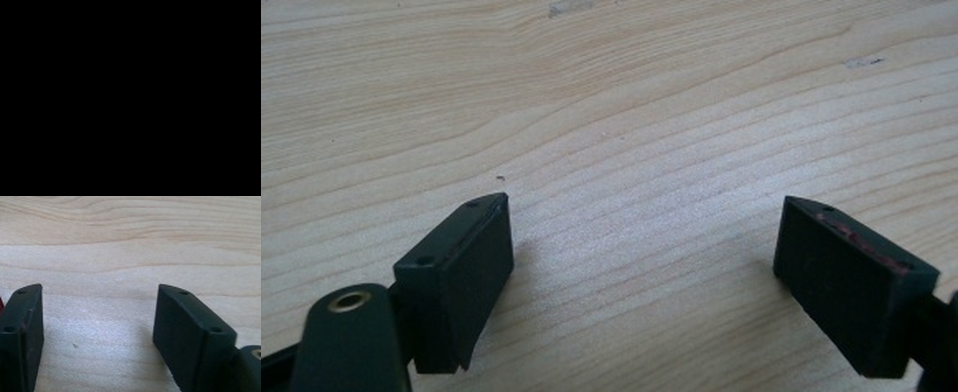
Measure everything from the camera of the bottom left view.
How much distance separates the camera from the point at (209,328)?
It's roughly 7.2 centimetres from the lens.
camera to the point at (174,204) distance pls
That's 15.2 centimetres.
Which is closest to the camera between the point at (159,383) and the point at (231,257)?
The point at (159,383).
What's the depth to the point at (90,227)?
It's roughly 13.5 centimetres from the lens.
